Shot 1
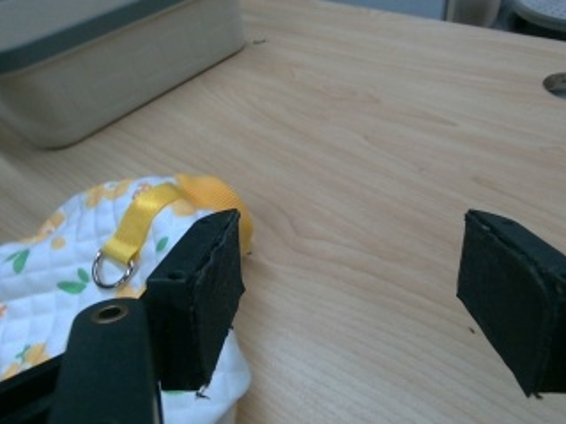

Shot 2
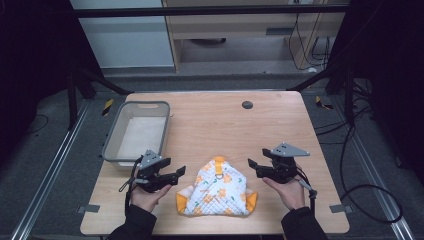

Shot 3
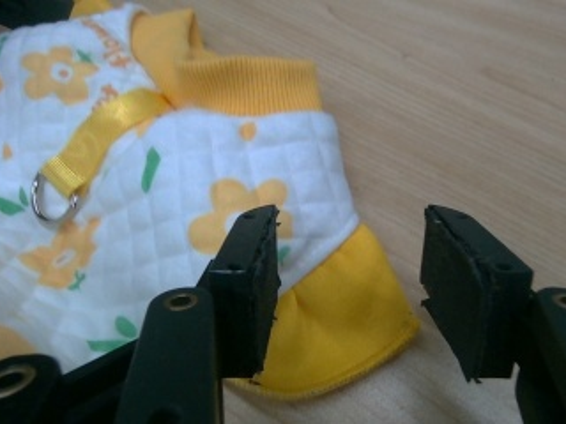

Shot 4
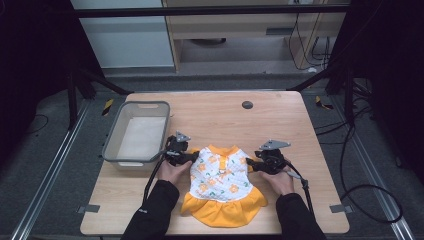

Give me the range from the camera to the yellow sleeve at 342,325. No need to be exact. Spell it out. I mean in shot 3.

Eleven centimetres.

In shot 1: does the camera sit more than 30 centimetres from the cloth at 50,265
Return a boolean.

False

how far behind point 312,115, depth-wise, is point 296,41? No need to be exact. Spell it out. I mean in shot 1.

Eleven centimetres.

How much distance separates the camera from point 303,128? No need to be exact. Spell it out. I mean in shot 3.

Thirteen centimetres.

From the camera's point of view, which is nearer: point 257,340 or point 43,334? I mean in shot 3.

Point 257,340.

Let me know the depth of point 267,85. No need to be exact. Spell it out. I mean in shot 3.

Fourteen centimetres.

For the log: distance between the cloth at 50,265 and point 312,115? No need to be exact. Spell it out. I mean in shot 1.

Twenty-three centimetres.

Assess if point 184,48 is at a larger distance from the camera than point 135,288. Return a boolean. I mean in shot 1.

True

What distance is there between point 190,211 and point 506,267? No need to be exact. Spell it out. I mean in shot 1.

Fourteen centimetres.

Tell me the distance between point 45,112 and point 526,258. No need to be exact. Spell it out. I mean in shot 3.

Eighteen centimetres.

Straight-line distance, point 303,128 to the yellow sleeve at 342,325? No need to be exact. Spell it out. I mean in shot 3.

Seven centimetres.

